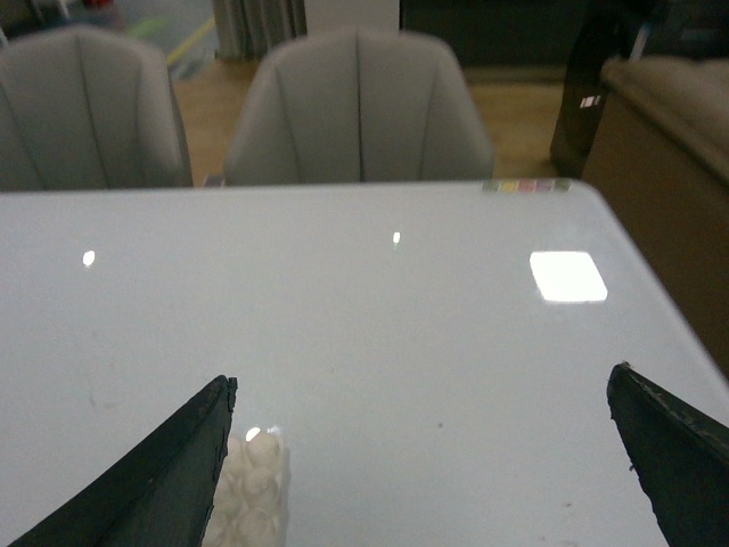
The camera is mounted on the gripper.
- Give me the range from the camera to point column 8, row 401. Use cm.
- 45.0 centimeters
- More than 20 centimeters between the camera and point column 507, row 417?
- Yes
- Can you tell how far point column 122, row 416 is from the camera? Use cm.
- 43.5 centimeters
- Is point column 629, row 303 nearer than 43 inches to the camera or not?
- Yes
